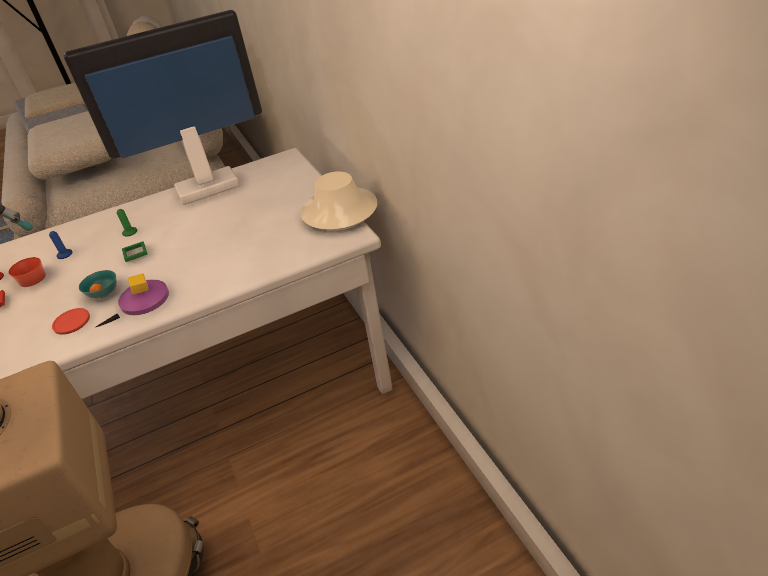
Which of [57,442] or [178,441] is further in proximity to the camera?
[178,441]

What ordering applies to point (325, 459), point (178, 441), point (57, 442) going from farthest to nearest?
point (178, 441) > point (325, 459) > point (57, 442)

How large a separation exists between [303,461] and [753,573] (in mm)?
1472

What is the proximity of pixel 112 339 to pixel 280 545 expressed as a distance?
0.84m

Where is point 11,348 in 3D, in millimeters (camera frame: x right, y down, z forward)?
(-1046, 170, 1692)

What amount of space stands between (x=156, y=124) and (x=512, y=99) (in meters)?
1.36

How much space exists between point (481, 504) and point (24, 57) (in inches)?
197.71

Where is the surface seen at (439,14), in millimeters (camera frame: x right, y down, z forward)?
(116, -574, 1264)

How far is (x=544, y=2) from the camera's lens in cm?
96.0

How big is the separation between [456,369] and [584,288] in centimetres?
90.7

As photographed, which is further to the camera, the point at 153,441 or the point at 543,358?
the point at 153,441

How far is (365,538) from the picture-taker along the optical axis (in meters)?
1.91

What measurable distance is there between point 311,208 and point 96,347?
770mm

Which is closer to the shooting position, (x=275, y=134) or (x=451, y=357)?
(x=451, y=357)

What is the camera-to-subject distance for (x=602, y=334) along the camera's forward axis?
1.16 metres

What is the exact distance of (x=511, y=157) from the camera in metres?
1.22

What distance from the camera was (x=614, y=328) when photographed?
43.97 inches

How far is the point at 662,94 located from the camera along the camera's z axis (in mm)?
817

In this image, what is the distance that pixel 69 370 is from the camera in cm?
165.6

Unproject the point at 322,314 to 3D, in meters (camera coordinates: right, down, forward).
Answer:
(-0.283, 0.122, 2.768)

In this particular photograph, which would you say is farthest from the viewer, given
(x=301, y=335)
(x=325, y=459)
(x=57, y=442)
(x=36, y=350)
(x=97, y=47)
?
(x=301, y=335)

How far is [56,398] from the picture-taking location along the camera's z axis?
4.270ft

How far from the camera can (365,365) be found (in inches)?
97.92
